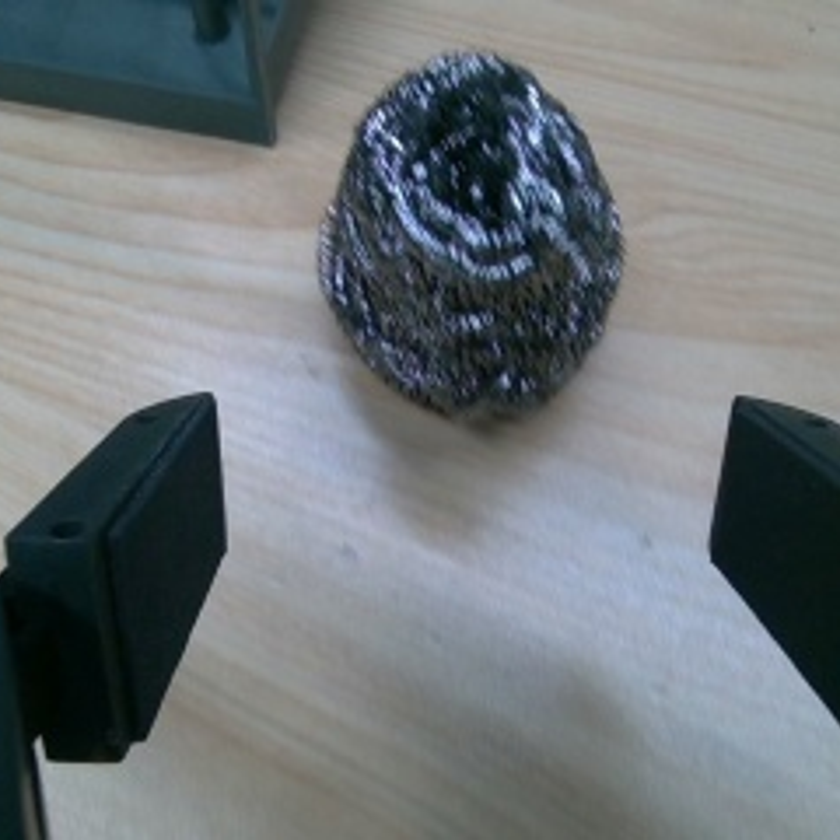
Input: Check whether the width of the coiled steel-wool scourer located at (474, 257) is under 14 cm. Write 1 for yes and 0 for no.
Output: 1
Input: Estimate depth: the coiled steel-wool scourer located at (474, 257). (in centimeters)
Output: I'd estimate 12.1 cm.
